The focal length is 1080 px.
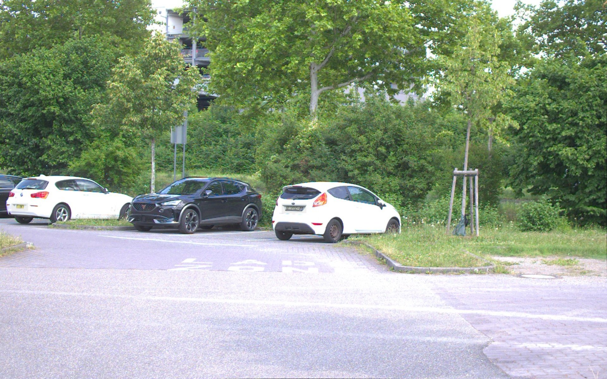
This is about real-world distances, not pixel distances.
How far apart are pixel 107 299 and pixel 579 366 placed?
5922mm

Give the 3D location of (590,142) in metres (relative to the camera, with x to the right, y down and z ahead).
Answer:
(7.92, -1.17, 29.74)

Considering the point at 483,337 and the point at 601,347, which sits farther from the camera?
the point at 483,337

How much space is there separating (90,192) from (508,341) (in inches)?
929

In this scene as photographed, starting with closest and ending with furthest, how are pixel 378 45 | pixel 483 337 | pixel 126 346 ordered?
pixel 126 346 → pixel 483 337 → pixel 378 45

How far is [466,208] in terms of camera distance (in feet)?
92.5

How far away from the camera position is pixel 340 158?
36.4 meters

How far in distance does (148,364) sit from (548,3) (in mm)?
34991

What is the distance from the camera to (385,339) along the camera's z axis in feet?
31.7

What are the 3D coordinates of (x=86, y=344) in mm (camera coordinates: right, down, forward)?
(-1845, 1354, 9312)

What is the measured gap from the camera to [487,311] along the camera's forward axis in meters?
11.7

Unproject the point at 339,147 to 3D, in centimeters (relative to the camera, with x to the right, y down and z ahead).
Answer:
(130, -128, 3689)

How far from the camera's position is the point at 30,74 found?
44662 mm

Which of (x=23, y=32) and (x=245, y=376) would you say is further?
(x=23, y=32)

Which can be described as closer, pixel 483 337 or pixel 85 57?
pixel 483 337

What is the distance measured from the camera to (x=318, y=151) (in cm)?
3693

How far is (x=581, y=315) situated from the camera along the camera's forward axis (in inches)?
458

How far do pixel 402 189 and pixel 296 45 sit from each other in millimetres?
11815

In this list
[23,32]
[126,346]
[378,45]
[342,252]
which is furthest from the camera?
[23,32]

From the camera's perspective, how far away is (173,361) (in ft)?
27.8

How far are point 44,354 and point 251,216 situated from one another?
21721 mm

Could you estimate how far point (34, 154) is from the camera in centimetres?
4381

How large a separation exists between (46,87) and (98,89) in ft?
10.1
